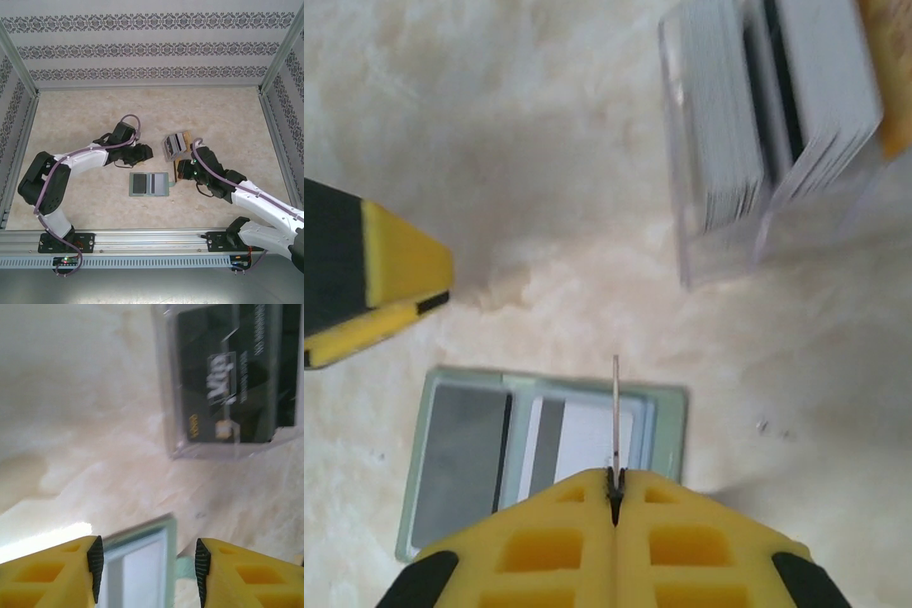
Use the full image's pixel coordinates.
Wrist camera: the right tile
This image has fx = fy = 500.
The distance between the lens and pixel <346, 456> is thirty-one centimetres.
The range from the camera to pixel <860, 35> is fourteen centimetres.
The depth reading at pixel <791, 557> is six centimetres.
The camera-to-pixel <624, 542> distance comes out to seven centimetres.
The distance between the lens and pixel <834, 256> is twenty centimetres.
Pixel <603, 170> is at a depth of twenty-six centimetres.
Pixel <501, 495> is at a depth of twenty-four centimetres.
